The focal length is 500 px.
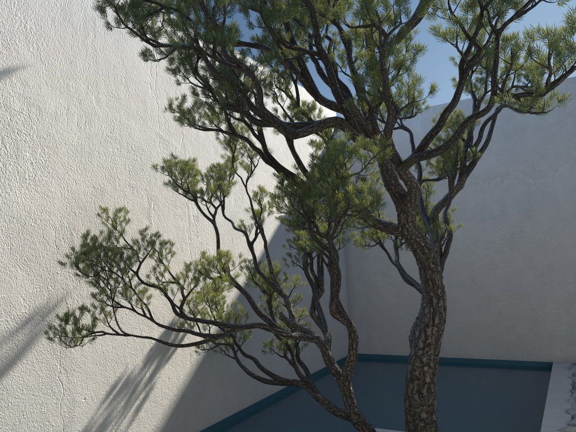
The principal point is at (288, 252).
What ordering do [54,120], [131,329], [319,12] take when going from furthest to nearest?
[131,329], [54,120], [319,12]

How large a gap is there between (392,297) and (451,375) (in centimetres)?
117

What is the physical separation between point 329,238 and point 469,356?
373 centimetres

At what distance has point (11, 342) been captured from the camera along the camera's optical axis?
2431 mm

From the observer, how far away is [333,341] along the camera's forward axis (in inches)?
219

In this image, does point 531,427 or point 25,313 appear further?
point 531,427

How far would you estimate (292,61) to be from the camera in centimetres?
262

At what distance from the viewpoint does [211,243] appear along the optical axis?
3.81m

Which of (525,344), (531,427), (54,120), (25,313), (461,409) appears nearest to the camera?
(25,313)

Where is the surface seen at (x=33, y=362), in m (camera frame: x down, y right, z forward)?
(0.56, -1.29, 2.52)

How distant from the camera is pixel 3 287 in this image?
95.1 inches

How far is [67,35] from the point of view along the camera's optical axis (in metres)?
2.81

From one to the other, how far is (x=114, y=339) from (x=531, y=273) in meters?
4.04

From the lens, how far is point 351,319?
598cm

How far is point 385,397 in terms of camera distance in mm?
4264

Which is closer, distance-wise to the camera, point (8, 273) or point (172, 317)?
point (8, 273)

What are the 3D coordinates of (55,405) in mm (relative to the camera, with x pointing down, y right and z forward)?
(808, -1219, 2615)

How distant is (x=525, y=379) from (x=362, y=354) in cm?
189

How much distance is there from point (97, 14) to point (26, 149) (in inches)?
40.6

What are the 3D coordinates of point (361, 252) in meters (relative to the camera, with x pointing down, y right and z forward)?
(0.01, 0.88, 5.90)

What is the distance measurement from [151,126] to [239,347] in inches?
63.0

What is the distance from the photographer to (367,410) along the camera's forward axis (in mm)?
3933

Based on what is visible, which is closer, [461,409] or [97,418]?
[97,418]
